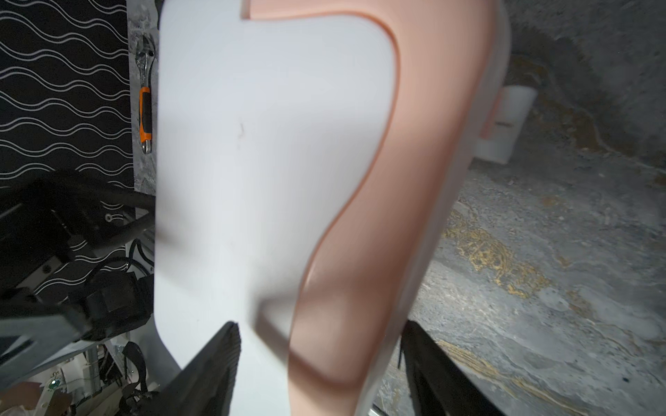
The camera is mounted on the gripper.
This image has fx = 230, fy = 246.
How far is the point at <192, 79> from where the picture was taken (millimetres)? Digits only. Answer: 104
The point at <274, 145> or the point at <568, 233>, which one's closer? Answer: point at <274, 145>
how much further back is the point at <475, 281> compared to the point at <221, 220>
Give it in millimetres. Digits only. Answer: 83
